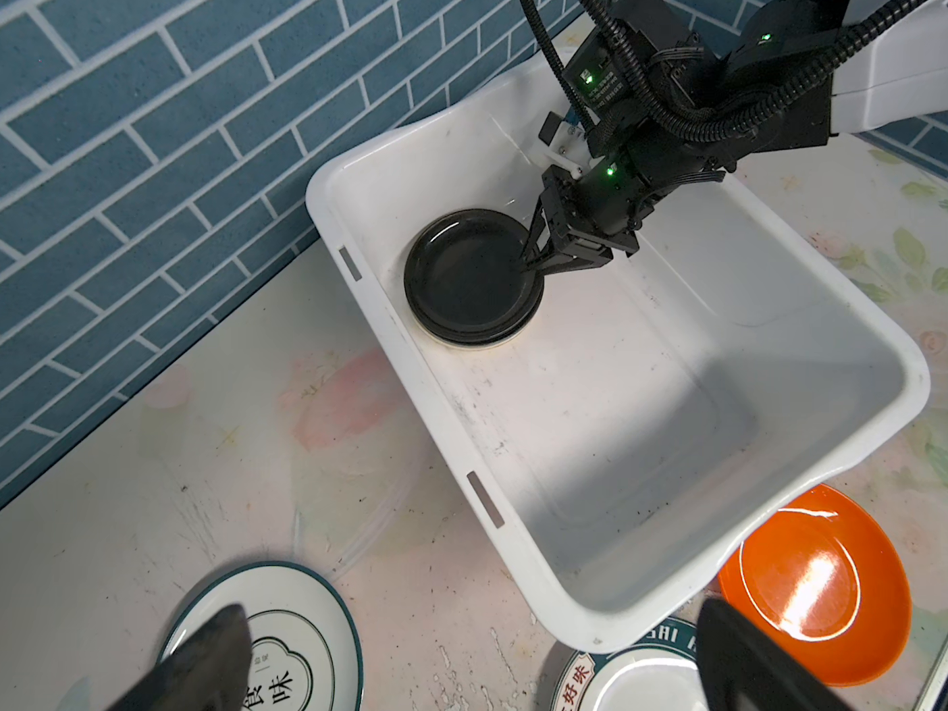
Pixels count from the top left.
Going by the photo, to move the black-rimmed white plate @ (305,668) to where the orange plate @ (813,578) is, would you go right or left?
right
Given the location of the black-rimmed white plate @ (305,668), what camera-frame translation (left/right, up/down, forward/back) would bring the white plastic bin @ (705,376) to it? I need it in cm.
left 38.1 / down 22.9 / back 7.4
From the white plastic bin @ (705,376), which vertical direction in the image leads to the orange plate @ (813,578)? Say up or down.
down
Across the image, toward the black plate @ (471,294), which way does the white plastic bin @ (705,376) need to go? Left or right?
left
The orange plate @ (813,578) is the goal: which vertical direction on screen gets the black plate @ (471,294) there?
down
